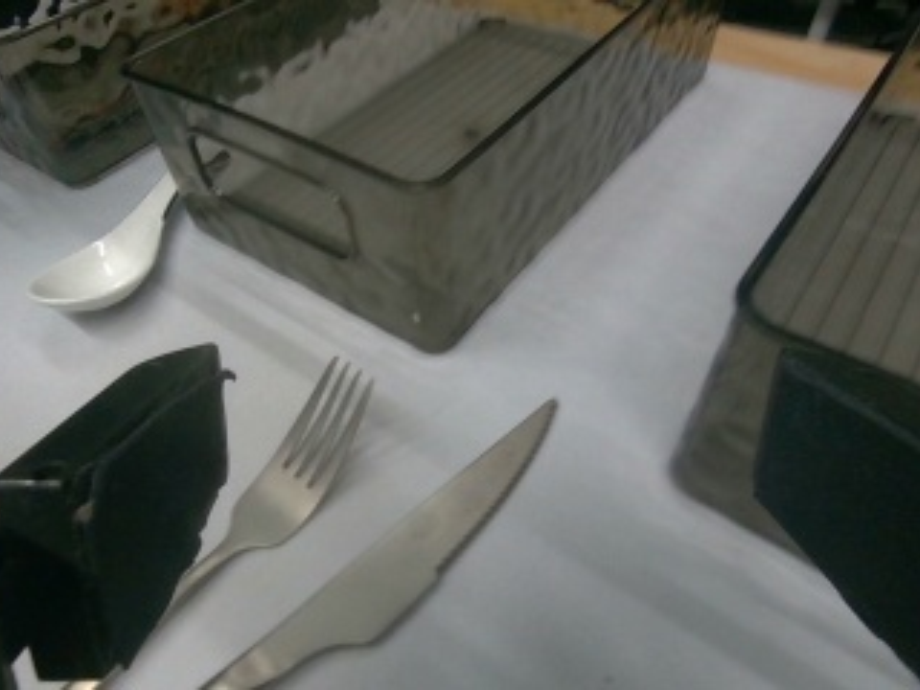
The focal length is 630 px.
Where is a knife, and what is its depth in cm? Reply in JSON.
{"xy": [375, 590], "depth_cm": 17.6}
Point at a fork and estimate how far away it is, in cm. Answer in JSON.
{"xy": [277, 504], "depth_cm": 19.5}
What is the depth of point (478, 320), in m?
0.242
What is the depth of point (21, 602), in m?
0.061
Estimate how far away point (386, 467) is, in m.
0.203
